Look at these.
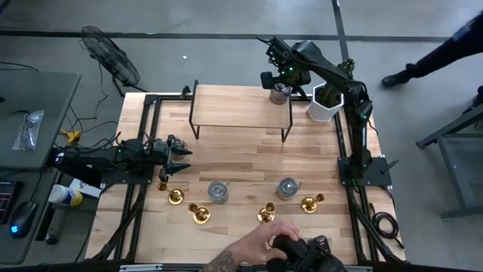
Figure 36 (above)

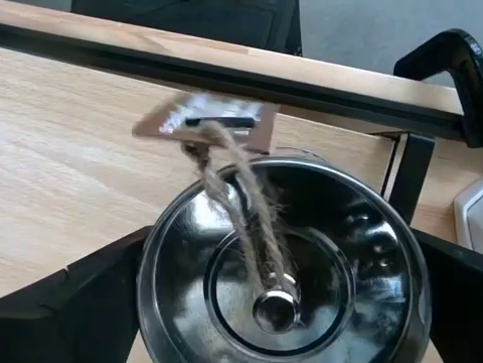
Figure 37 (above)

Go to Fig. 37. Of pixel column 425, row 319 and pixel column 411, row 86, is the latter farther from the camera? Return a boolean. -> True
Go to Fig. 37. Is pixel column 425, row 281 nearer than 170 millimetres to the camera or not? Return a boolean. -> True
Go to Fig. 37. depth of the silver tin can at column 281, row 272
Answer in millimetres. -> 83 millimetres.
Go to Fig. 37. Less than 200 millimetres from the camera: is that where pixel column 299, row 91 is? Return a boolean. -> False
